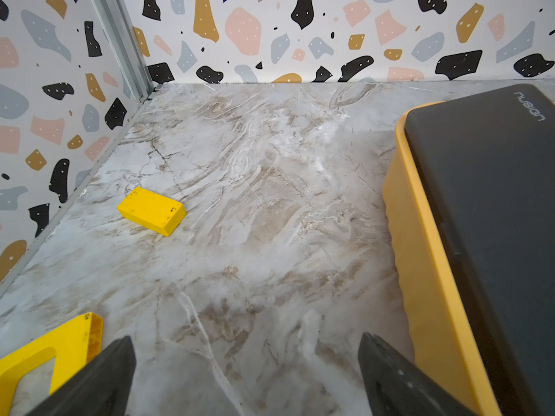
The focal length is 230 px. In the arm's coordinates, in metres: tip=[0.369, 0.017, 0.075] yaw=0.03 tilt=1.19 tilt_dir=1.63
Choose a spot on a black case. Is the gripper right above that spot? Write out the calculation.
Black case: at (496, 146)
Spot straight below the gripper: (255, 378)
Offset right in the image ~ 0.144 m
Offset up in the image ~ 0.091 m
Image right, in the arm's axes = (cos(yaw), sin(yaw)) = (cos(0.03), sin(0.03)) = (1.000, 0.030)
Image up, in the arm's axes = (-sin(yaw), cos(yaw)) = (-0.030, 1.000)
Move = offset right * image right + offset up * image up = 0.144 * (1.000, 0.030) + 0.091 * (-0.030, 1.000) = (0.141, 0.095) m
Target = tip + move = (0.369, 0.017) + (0.141, 0.095) = (0.510, 0.112) m
Length of the move = sqrt(0.141**2 + 0.095**2) = 0.170 m
Lined up (within 0.02 m)? 0.170 >= 0.02, so no
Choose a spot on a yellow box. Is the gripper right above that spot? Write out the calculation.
Yellow box: at (159, 213)
Spot straight below the gripper: (255, 378)
Offset right in the image ~ -0.086 m
Offset up in the image ~ 0.123 m
Image right, in the arm's axes = (cos(yaw), sin(yaw)) = (cos(0.03), sin(0.03)) = (1.000, 0.030)
Image up, in the arm's axes = (-sin(yaw), cos(yaw)) = (-0.030, 1.000)
Move = offset right * image right + offset up * image up = -0.086 * (1.000, 0.030) + 0.123 * (-0.030, 1.000) = (-0.090, 0.120) m
Target = tip + move = (0.369, 0.017) + (-0.090, 0.120) = (0.279, 0.137) m
Length of the move = sqrt((-0.090)**2 + 0.120**2) = 0.150 m
Lined up (within 0.02 m)? 0.150 >= 0.02, so no
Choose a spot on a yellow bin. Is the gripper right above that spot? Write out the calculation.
Yellow bin: at (448, 357)
Spot straight below the gripper: (255, 378)
Offset right in the image ~ 0.086 m
Offset up in the image ~ -0.001 m
Image right, in the arm's axes = (cos(yaw), sin(yaw)) = (cos(0.03), sin(0.03)) = (1.000, 0.030)
Image up, in the arm's axes = (-sin(yaw), cos(yaw)) = (-0.030, 1.000)
Move = offset right * image right + offset up * image up = 0.086 * (1.000, 0.030) + (-0.001) * (-0.030, 1.000) = (0.086, 0.002) m
Target = tip + move = (0.369, 0.017) + (0.086, 0.002) = (0.455, 0.019) m
Length of the move = sqrt(0.086**2 + 0.002**2) = 0.086 m
Lined up (within 0.02 m)? 0.086 >= 0.02, so no
